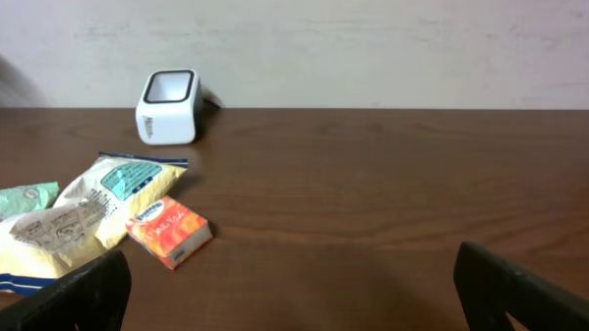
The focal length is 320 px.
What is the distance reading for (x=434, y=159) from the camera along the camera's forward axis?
0.456 metres

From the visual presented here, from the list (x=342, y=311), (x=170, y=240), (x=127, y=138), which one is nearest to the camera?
(x=342, y=311)

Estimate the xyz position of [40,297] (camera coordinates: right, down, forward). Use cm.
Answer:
(-5.5, 2.8, 6.7)

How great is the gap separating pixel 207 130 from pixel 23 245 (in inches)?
13.26

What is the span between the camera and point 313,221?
352 millimetres

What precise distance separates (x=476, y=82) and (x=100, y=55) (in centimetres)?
68.6

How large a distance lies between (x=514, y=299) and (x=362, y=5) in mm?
525

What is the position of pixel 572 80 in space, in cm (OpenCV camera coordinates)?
(48.4, -14.9, 56.1)

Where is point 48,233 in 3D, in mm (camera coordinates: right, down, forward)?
(-210, 58, 266)

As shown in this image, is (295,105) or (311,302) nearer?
(311,302)

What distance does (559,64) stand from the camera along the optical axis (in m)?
0.546

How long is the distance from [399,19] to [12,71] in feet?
2.398

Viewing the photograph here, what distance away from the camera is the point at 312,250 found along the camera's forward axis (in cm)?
31.6

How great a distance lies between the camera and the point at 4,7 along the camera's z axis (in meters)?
0.533

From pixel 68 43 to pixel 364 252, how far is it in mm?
627

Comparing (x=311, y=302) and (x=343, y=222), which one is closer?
(x=311, y=302)

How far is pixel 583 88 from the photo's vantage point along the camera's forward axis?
1.866 ft

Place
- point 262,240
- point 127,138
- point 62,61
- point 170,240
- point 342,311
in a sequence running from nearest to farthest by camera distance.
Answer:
1. point 342,311
2. point 170,240
3. point 262,240
4. point 127,138
5. point 62,61

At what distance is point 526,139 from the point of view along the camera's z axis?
500 mm

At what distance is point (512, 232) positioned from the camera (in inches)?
13.14

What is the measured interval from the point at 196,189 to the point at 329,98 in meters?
0.317

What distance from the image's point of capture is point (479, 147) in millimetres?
481

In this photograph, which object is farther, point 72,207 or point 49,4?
point 49,4
